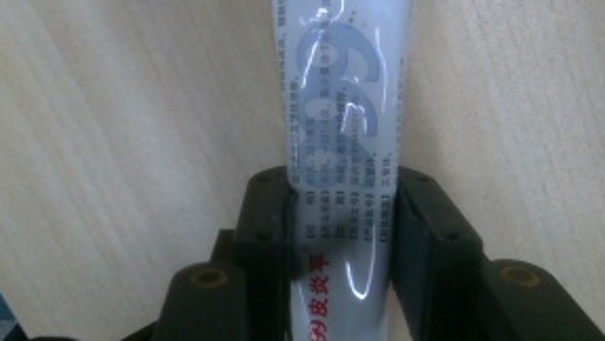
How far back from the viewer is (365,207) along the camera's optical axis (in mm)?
84

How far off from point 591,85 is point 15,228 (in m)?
0.148

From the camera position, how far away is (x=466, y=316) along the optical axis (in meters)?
0.072

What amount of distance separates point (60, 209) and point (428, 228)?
98 millimetres

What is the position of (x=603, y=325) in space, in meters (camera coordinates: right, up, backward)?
(0.078, -0.040, -0.119)

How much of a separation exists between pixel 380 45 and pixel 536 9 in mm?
44

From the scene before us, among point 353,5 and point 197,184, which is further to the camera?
point 197,184

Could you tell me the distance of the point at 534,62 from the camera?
0.327 ft

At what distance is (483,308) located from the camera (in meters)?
0.067

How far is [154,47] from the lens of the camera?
0.346 feet

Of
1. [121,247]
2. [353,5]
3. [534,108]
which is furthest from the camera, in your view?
[121,247]

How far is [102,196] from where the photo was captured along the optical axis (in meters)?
0.119

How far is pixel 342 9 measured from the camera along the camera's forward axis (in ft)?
0.238

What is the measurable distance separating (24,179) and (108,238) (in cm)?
2.7

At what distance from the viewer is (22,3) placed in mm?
105

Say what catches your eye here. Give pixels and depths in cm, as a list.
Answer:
- white tube (342, 131): 7.9 cm

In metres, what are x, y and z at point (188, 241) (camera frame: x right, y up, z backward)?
(-0.030, -0.019, -0.121)
